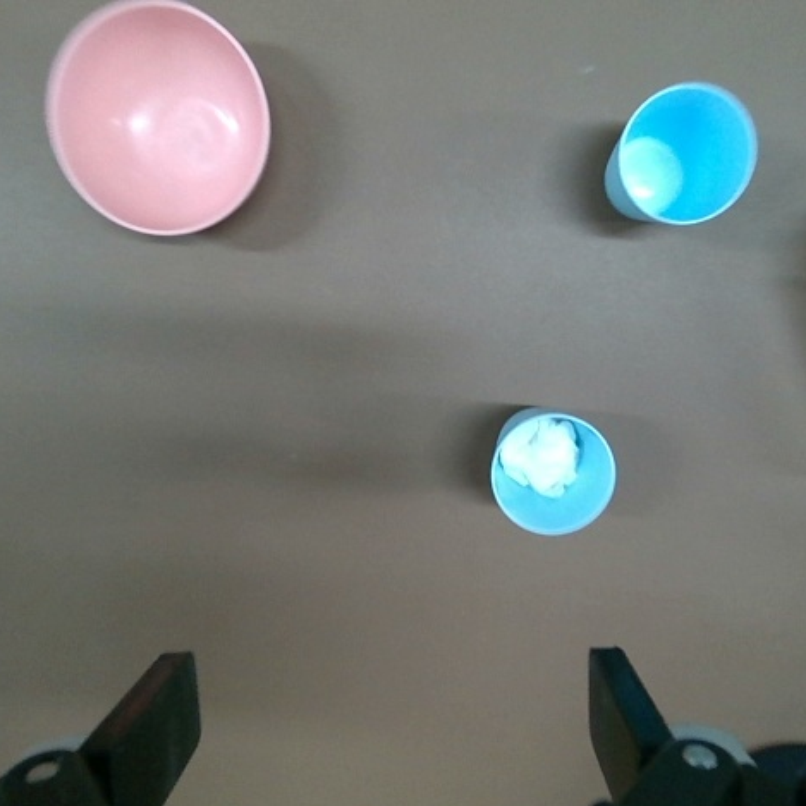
For the blue cup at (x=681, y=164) to be deleted by the crop, which half of the frame should be trimmed off, right or left?
Answer: right
If I flick the blue cup sideways toward whichever left-or-right border of the image is closest, does it go right or left?
Answer: right
